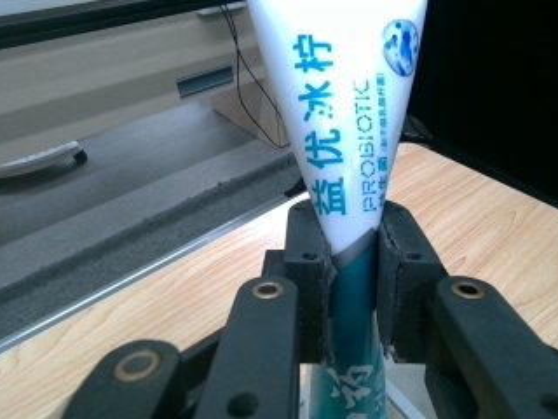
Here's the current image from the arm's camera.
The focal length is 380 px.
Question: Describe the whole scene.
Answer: A black gripper holds a white and teal package with blue Chinese characters and English lettering on it. Below it is a light wood-grain tabletop. Beyond the table edge are a grey floor, a pale panel and some dark cables.

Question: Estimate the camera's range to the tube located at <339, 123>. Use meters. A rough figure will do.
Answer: 0.08 metres

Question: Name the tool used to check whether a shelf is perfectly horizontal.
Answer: A spirit level

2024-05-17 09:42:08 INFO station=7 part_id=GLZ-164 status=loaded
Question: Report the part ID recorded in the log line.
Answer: The part ID is GLZ-164.

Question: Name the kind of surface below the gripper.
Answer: A light wood-grain tabletop

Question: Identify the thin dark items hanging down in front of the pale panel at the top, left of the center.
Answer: Cables

